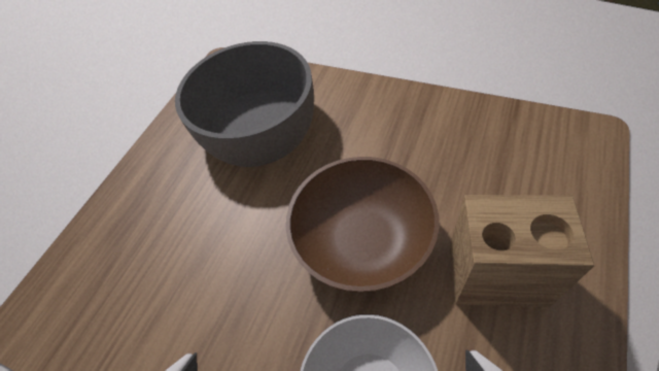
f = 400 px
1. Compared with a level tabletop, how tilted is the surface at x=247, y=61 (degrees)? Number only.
85
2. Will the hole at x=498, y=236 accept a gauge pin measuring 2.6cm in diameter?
no
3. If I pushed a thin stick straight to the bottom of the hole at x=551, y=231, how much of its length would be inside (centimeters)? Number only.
0.9
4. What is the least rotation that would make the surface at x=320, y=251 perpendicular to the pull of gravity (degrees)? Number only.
34
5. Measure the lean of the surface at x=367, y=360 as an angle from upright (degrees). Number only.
89
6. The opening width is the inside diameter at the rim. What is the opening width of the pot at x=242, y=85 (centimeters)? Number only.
11.3
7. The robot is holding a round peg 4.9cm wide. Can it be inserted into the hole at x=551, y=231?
no
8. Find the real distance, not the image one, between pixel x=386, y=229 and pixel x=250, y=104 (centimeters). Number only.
19.8
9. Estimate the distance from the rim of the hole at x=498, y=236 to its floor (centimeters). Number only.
2.2
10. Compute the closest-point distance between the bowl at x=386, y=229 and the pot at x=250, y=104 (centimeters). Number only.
4.5
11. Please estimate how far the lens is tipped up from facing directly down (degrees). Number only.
35
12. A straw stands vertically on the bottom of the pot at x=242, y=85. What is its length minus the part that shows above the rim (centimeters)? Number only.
5.0
